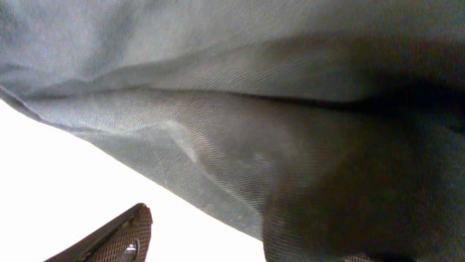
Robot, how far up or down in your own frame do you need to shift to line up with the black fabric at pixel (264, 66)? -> up 54 mm
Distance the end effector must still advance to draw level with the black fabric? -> 29 mm
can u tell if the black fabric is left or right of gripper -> right
